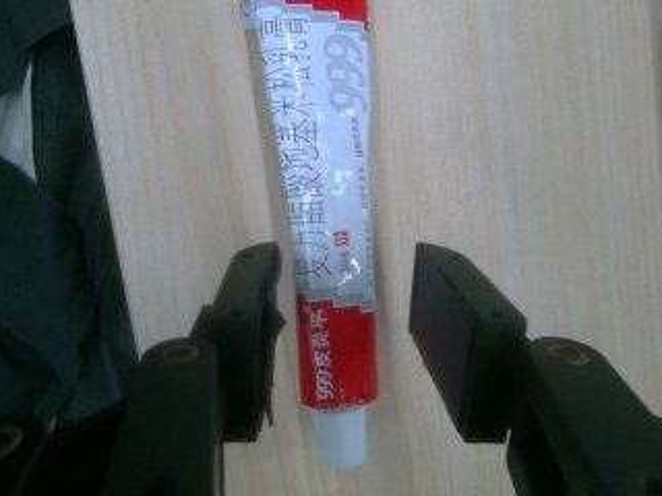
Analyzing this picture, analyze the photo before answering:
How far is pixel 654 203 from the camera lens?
13.6 cm

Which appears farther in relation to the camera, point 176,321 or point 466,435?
point 176,321

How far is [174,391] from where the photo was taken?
2.32 inches

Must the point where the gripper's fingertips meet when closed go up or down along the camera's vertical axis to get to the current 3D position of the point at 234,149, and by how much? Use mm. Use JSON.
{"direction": "up", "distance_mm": 34}

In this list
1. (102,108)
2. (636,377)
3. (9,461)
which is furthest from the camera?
(636,377)

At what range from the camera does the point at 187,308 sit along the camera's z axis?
0.429 feet

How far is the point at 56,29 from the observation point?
18.0cm

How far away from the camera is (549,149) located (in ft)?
0.43

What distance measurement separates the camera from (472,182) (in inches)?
5.19

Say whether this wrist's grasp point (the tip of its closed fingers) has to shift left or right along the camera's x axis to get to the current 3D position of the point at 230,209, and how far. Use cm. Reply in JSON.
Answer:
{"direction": "left", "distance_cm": 3.1}

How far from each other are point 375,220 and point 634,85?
0.08 meters

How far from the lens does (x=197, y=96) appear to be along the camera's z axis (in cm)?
12.4

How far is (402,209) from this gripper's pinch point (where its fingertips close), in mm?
32

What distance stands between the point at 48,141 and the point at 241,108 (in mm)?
127

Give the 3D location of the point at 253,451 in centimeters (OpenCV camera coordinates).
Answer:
(-2.4, 6.3, 13.8)

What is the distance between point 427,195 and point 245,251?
5.8 centimetres

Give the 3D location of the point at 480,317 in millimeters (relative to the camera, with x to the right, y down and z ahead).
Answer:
(23, 11, 71)

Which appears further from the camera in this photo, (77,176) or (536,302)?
(77,176)

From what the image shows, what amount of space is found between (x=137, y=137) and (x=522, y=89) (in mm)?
109

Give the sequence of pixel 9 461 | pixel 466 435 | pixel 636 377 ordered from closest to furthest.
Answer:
pixel 9 461 < pixel 466 435 < pixel 636 377

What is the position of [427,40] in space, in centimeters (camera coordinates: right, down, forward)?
(2.6, -5.8, 12.6)

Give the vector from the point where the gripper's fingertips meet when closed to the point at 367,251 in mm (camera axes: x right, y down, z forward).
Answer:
(6, -6, -17)

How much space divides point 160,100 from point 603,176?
128 mm

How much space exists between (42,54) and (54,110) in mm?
23

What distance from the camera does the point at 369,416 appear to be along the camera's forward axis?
0.14 meters

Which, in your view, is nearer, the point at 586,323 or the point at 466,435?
the point at 466,435

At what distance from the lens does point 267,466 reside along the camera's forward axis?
0.455ft
